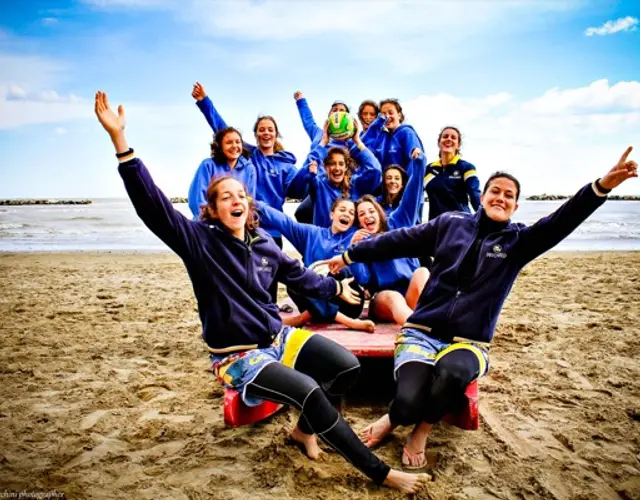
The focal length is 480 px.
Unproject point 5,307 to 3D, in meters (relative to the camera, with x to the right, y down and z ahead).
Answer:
(-4.68, 0.86, 7.12)

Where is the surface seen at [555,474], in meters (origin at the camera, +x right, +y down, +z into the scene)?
(1.40, 1.33, 2.84)

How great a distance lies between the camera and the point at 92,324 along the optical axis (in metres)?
6.22

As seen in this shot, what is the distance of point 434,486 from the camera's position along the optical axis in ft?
8.88

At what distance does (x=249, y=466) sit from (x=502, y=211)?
7.69ft

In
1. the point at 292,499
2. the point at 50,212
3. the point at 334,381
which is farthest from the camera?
the point at 50,212

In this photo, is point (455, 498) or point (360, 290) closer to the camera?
point (455, 498)

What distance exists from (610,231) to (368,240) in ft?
67.8

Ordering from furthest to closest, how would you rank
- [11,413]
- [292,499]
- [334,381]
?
1. [11,413]
2. [334,381]
3. [292,499]

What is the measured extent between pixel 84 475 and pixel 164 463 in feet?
1.47

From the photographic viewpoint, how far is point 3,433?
131 inches

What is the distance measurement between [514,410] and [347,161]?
315 centimetres

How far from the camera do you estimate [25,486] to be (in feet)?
8.80

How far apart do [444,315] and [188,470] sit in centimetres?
187

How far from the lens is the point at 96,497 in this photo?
261cm

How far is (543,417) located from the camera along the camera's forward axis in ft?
11.8

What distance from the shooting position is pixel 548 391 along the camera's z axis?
4.05m

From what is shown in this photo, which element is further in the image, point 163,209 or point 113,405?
point 113,405

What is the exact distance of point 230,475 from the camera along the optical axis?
2.82m

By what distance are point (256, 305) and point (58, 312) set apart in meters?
5.05

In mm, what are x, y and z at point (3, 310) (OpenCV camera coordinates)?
(-4582, 876, 6934)

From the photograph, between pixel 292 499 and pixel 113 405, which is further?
pixel 113 405

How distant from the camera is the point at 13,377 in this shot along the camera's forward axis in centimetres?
439
